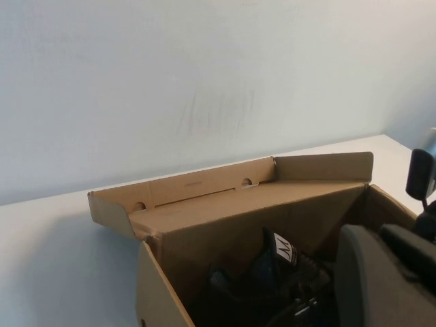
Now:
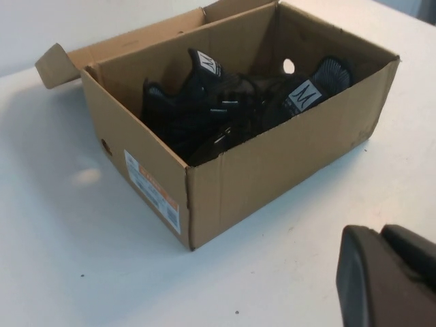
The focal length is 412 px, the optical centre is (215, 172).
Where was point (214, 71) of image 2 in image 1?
[289, 259]
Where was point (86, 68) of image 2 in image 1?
[147, 238]
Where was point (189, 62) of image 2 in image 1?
[260, 236]
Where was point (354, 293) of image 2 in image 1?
on the gripper
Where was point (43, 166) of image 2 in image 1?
out of view
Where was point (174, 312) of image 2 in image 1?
out of view
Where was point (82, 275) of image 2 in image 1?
out of view
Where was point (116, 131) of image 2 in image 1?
out of view
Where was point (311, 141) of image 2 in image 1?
out of view
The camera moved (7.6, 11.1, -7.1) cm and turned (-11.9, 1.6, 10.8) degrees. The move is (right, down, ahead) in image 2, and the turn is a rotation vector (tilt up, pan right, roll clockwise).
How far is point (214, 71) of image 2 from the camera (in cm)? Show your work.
Match in image 1: (289, 259)
Lens distortion: small
Corrected for the turn = (289, 259) rotated by (11.9, -1.6, -10.8) degrees = (283, 159)
Disparity in y = 159 - 71 = 88 px
Pixels from centre = 159 - 172 = -13 px
Depth = (focal length * move down - pixels from centre * move ahead) / disparity = (412 * 11.1 - (-13) * (-7.1)) / 88 = (4573.2 - 92.3) / 88 = 4480.9 / 88 = 50.9 cm
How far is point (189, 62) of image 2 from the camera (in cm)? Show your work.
Match in image 1: (260, 236)
Lens distortion: small
Corrected for the turn = (260, 236) rotated by (11.9, -1.6, -10.8) degrees = (251, 142)
Disparity in y = 142 - 62 = 80 px
Pixels from centre = 142 - 172 = -30 px
Depth = (focal length * move down - pixels from centre * move ahead) / disparity = (412 * 11.1 - (-30) * (-7.1)) / 80 = (4573.2 - 213) / 80 = 4360.2 / 80 = 54.5 cm
